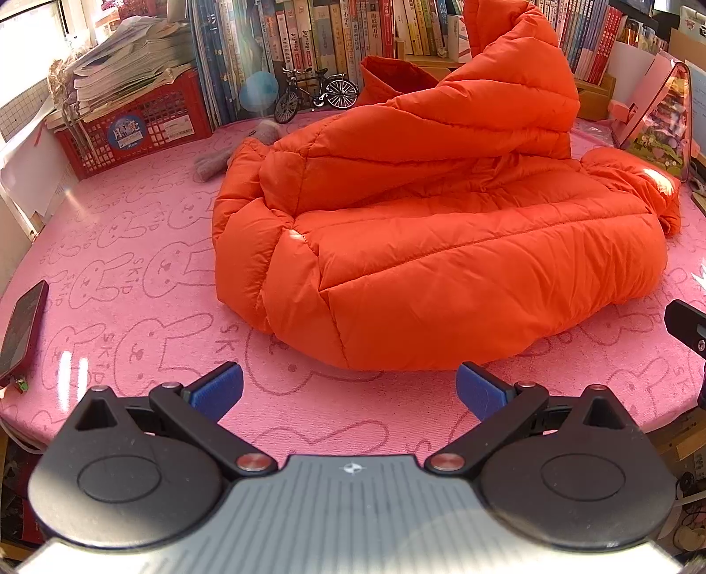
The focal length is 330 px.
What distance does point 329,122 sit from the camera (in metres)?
0.24

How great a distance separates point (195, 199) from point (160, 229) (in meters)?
0.06

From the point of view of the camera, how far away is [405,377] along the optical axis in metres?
0.22

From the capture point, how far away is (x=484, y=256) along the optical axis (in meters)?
0.19

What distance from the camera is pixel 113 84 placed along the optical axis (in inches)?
14.16

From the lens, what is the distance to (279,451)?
191 millimetres

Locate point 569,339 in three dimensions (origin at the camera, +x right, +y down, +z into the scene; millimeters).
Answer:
(180, 45, 230)

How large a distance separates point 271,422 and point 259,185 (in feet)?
0.62

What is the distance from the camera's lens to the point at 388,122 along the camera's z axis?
226mm

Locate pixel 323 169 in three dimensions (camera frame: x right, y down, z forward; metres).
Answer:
(-0.024, -0.091, 0.247)

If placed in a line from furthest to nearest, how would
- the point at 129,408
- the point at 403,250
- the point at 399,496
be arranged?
the point at 403,250, the point at 129,408, the point at 399,496

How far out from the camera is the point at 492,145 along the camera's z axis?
261mm

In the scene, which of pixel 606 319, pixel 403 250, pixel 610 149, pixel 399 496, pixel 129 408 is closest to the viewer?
pixel 399 496

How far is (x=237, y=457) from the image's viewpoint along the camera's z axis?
60mm

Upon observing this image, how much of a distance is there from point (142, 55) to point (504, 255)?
567 mm

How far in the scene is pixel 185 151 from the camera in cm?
49.0

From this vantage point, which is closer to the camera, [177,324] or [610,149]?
[177,324]

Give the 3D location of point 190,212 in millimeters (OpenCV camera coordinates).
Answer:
(-199, -88, 356)

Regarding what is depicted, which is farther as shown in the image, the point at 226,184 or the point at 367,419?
the point at 226,184

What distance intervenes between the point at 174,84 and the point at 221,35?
0.12 meters

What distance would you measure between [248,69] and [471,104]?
44.1 centimetres

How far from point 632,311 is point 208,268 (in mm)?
420

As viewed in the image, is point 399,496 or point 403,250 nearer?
point 399,496
